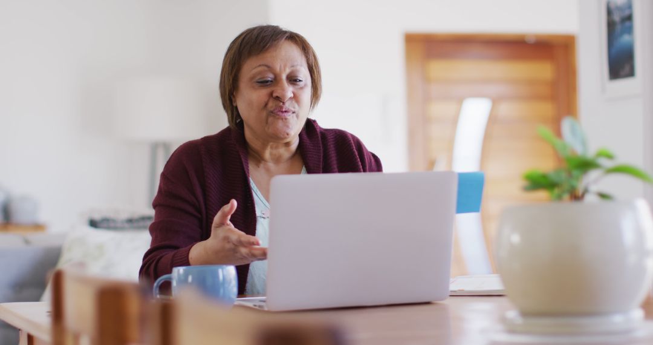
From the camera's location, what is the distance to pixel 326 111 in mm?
4824

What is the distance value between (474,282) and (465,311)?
0.41m

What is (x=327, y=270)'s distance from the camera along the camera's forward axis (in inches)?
51.3

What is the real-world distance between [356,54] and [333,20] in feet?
0.76

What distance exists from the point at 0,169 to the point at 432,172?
14.3 ft

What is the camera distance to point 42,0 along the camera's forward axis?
5293 mm

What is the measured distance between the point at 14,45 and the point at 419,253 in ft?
14.6

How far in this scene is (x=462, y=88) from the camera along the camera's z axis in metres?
5.25

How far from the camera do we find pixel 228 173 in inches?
77.9

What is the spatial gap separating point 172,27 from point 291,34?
3.67 meters

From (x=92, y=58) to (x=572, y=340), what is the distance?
194 inches

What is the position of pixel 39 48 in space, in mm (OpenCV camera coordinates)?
(-1754, -756, 5277)

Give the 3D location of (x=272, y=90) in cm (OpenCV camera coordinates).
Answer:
(-13, -19, 204)

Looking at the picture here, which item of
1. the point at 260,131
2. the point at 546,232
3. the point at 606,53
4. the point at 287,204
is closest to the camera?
the point at 546,232

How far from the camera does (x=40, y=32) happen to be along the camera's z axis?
5.28 meters

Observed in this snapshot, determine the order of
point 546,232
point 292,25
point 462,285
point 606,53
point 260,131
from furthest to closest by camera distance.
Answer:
point 292,25, point 606,53, point 260,131, point 462,285, point 546,232

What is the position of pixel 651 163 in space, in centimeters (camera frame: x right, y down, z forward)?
(121, -3, 321)

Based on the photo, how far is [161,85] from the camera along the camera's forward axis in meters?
5.08

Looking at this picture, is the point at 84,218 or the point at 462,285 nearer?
the point at 462,285

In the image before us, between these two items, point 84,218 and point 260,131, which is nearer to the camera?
point 260,131

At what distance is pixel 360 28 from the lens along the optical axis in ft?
16.2

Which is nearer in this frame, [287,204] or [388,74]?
[287,204]

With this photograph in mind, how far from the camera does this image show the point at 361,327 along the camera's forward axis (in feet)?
3.76
